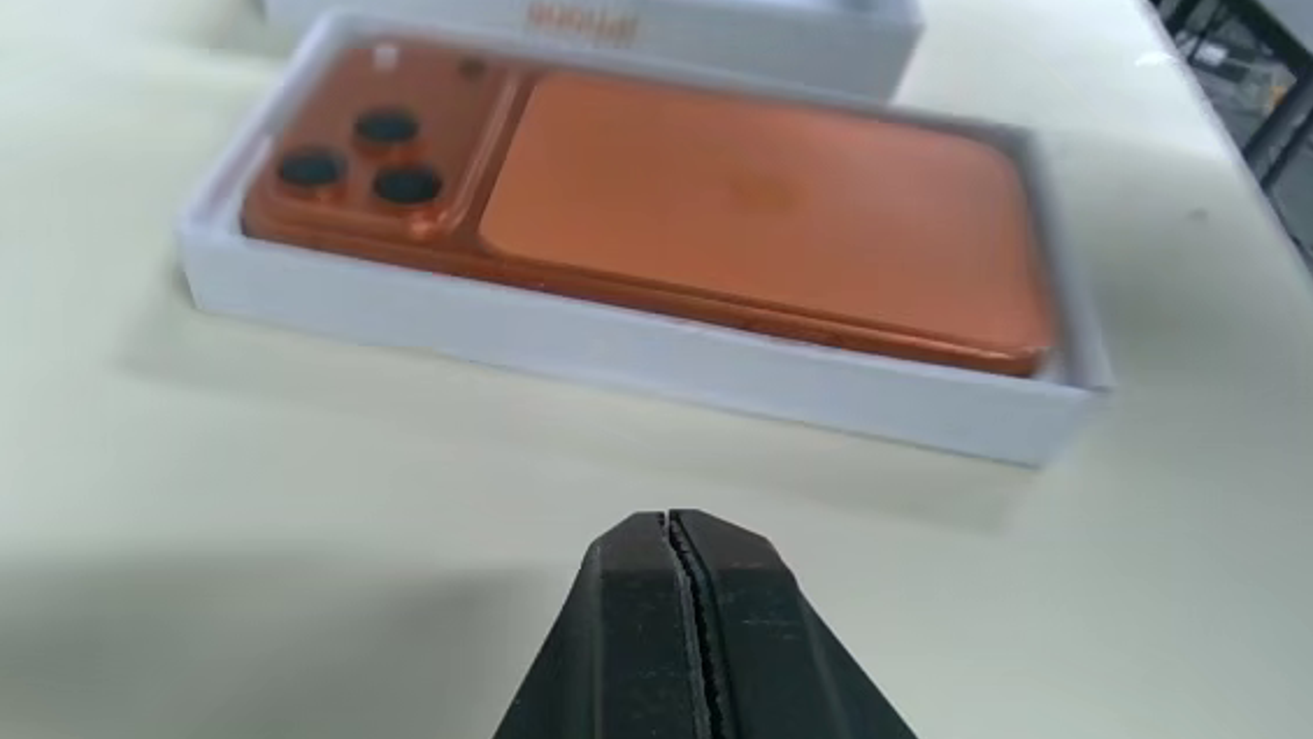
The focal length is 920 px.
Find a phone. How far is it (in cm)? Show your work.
Pixel: (784, 219)
Endpoints: (286, 126), (1043, 266)
Apparent size = sqrt((1043 - 286)^2 + (266 - 126)^2) = 770 px
Physical size ≈ 15.7 cm
Distance from the camera = focal length * physical size / apparent size = 920 * 15.7 / 770 = 18.8 cm
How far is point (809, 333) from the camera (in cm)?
16.8
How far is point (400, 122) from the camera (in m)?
0.19
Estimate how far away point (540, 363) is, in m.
0.18
